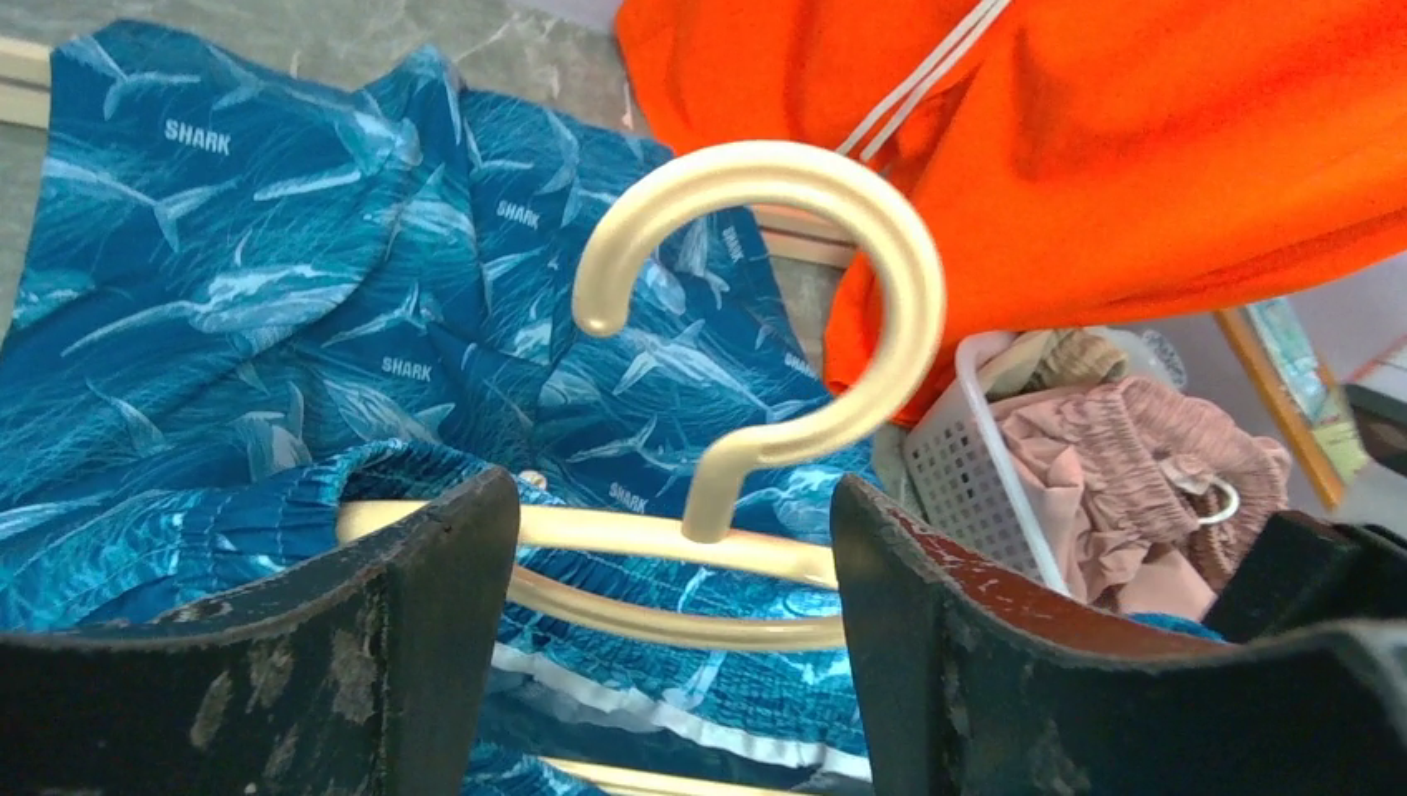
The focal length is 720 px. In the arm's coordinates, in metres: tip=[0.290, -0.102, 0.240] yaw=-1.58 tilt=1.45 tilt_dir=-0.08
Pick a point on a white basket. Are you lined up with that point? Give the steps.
White basket: pixel (969, 488)
Where the gripper would land, going straight down: (635, 515)
Gap right in the picture ≈ 0.296 m
Gap up in the picture ≈ 0.131 m
Picture right, in the arm's axes = (cos(yaw), sin(yaw)) = (cos(-1.58), sin(-1.58)) = (-0.009, -1.000)
Picture up, in the arm's axes = (-sin(yaw), cos(yaw)) = (1.000, -0.009)
Move = gap right × picture right + gap up × picture up = 0.296 × (-0.009, -1.000) + 0.131 × (1.000, -0.009) = (0.128, -0.297) m
Goal = tip + move = (0.290, -0.102) + (0.128, -0.297) = (0.418, -0.399) m
Length of the move = √(0.128² + (-0.297)²) = 0.323 m
Lined up (within 0.02 m)? 0.323 ≥ 0.02, so no
